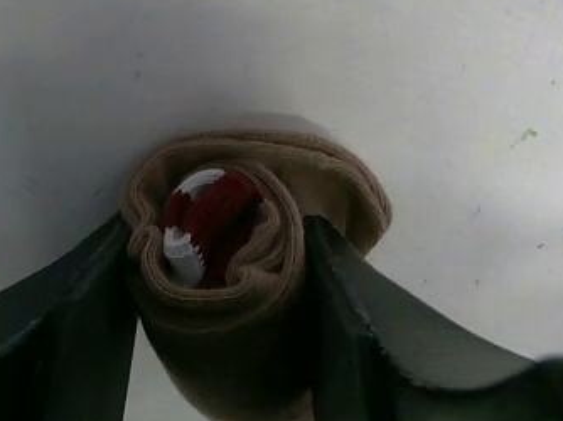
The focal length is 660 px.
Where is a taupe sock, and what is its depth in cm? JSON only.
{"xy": [235, 346], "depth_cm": 12.5}
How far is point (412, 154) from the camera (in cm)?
18.6
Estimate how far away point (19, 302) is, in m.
0.092
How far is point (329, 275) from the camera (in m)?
0.106
